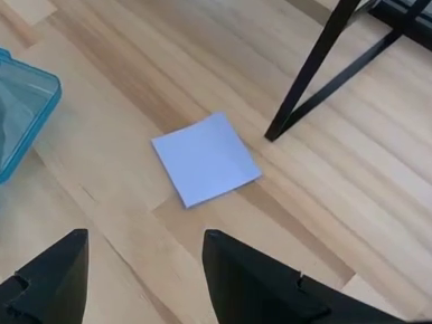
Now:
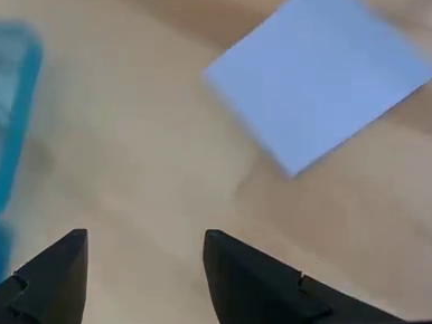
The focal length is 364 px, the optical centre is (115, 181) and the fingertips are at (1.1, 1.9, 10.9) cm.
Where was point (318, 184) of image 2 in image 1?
[198, 216]
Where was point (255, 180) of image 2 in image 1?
[167, 206]
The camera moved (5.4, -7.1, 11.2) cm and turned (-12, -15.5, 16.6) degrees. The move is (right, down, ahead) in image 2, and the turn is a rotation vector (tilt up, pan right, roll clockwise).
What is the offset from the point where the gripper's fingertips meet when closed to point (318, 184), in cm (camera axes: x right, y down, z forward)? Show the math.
Match in image 1: (198, 216)
Lens distortion: small
Corrected for the turn = (198, 216) rotated by (12, 15.5, -16.6) degrees = (308, 96)
Disparity in y = 96 − 184 = -88 px
Pixels from centre = 96 − 181 = -85 px
Depth = (focal length × move down − pixels from centre × move ahead) ÷ disparity = (364 × (-7.1) − (-85) × 11.2) ÷ (-88) = (-2584.4 − (-952)) ÷ (-88) = -1632.4 ÷ (-88) = 18.6 cm
Right of the camera = (x − centre x) × depth ÷ focal length = (318 − 115) × 18.6 ÷ 364 = 10.4 cm
Down from the camera = (y − centre y) × depth ÷ focal length = (184 − 181) × 18.6 ÷ 364 = 0.2 cm
Offset = (right, down, depth) − fingertips = (10.4, 0.2, 18.6) − (1.1, 1.9, 10.9) = (9.3, -1.7, 7.7) cm
Would the fingertips close on that exact spot? no
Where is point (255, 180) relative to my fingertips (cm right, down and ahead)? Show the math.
Match in image 1: (167, 206)
Lens distortion: small
Corrected for the turn = (167, 206) rotated by (12, 15.5, -16.6) degrees = (269, 96)
Disparity in y = 96 − 180 = -84 px
Pixels from centre = 96 − 181 = -85 px
Depth = (focal length × move down − pixels from centre × move ahead) ÷ disparity = (364 × (-7.1) − (-85) × 11.2) ÷ (-84) = (-2584.4 − (-952)) ÷ (-84) = -1632.4 ÷ (-84) = 19.4 cm
Right of the camera = (x − centre x) × depth ÷ focal length = (255 − 115) × 19.4 ÷ 364 = 7.5 cm
Down from the camera = (y − centre y) × depth ÷ focal length = (180 − 181) × 19.4 ÷ 364 = -0.1 cm
Offset = (right, down, depth) − fingertips = (7.5, -0.1, 19.4) − (1.1, 1.9, 10.9) = (6.4, -2.0, 8.5) cm
Would the fingertips close on that exact spot? no
